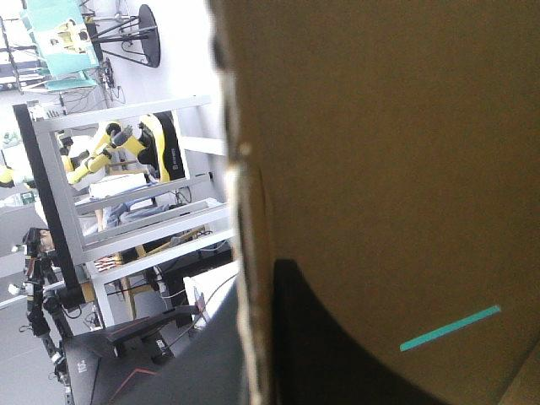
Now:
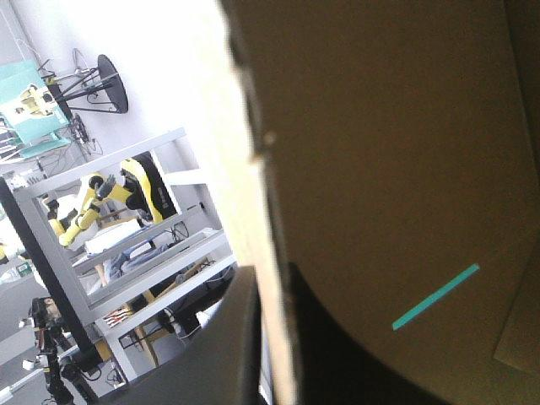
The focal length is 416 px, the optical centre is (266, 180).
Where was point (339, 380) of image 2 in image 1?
on the gripper
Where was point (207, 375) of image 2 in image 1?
on the gripper
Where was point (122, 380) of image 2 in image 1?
[99, 325]
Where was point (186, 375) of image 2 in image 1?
on the gripper
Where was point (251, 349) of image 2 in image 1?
on the gripper
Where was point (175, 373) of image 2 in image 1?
on the gripper
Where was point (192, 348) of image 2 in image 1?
on the gripper
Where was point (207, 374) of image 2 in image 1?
on the gripper
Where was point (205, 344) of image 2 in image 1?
on the gripper
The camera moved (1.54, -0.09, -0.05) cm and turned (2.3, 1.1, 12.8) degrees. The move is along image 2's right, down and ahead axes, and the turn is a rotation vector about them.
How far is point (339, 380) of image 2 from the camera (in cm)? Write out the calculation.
Match in image 1: it moves with the camera, so can't triangulate
Estimated depth ≈ 6.4 cm
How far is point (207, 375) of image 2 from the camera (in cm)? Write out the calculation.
Match in image 1: it moves with the camera, so can't triangulate
Estimated depth ≈ 6.6 cm
